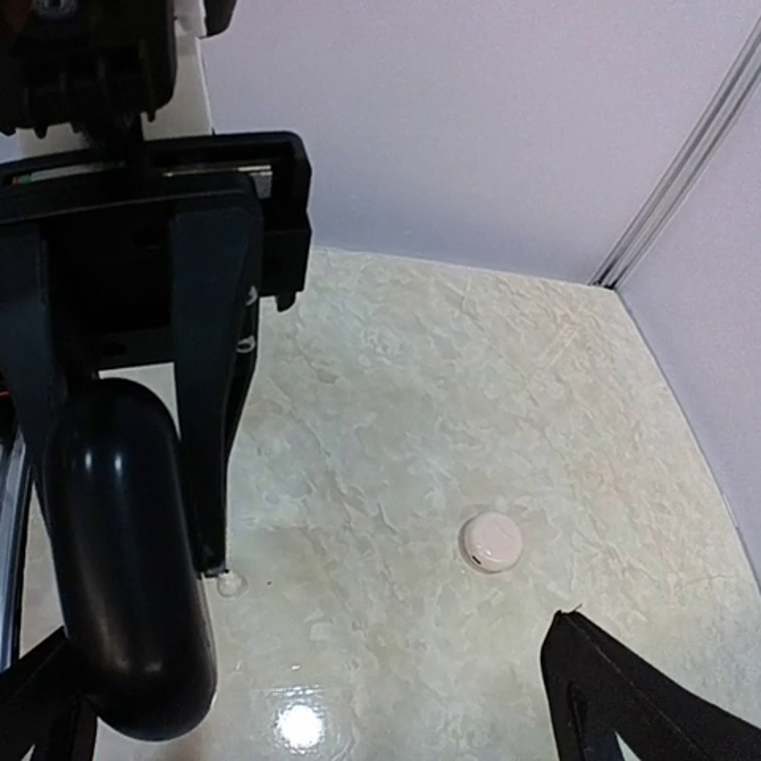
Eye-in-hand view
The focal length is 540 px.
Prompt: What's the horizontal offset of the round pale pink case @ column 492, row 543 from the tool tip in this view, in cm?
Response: My estimate is 13.5 centimeters to the right.

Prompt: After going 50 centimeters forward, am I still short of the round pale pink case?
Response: no

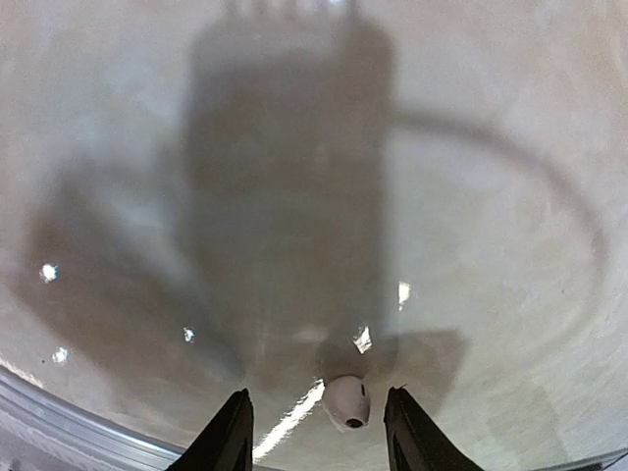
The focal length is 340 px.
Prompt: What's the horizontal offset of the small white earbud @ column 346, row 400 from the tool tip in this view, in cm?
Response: My estimate is 0.8 centimeters to the right.

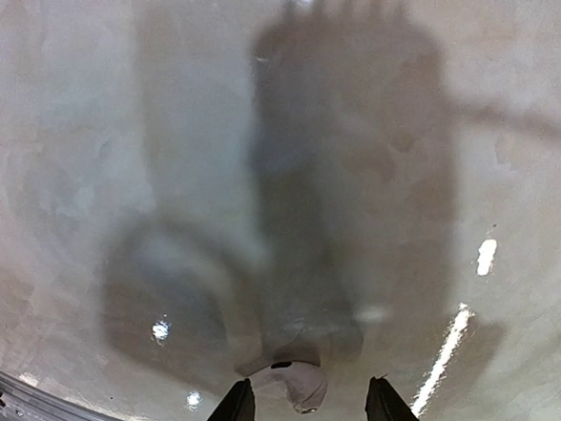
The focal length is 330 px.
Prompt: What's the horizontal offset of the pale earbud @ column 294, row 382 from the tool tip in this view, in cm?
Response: My estimate is 0.5 centimeters to the left.

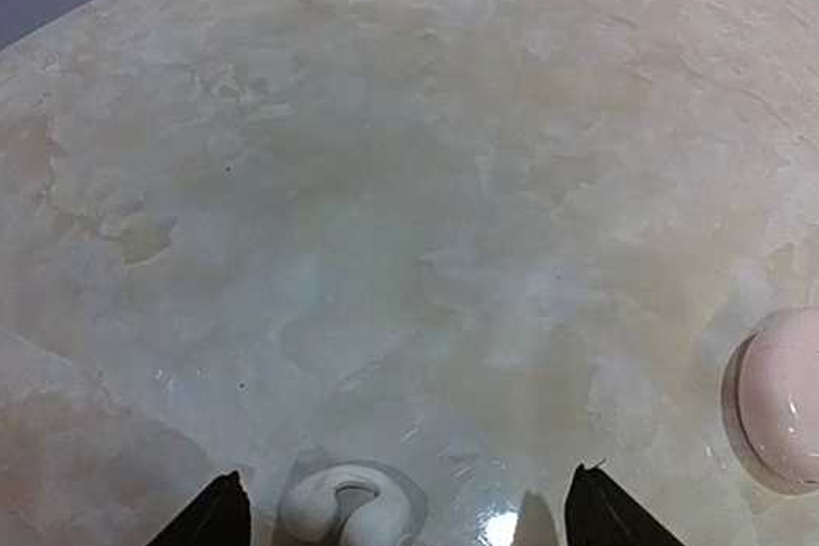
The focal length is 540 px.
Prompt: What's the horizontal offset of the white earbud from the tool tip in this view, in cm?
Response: My estimate is 1.2 centimeters to the left.

